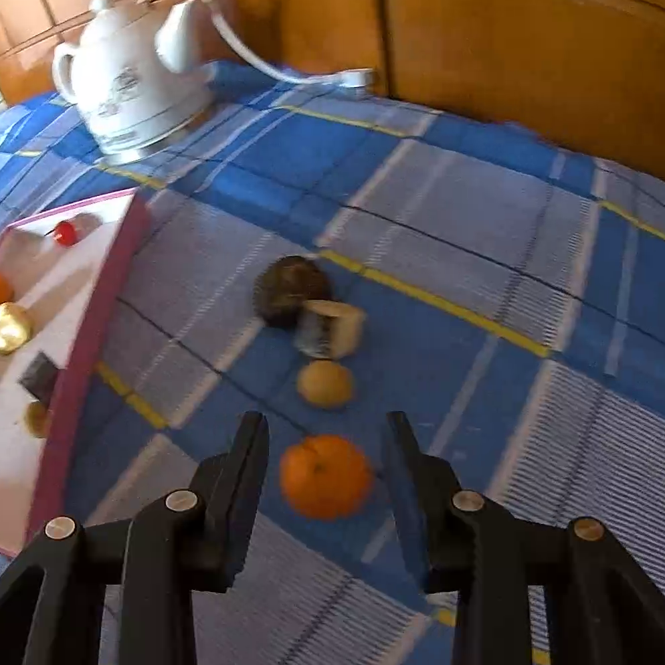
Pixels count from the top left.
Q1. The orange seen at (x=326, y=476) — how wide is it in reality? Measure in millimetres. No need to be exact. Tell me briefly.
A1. Approximately 43 mm.

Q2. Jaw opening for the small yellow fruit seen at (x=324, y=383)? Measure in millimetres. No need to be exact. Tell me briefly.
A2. Close to 30 mm.

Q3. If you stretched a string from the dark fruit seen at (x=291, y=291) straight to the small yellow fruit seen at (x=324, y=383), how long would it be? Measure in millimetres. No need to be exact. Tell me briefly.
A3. Around 61 mm, point to point.

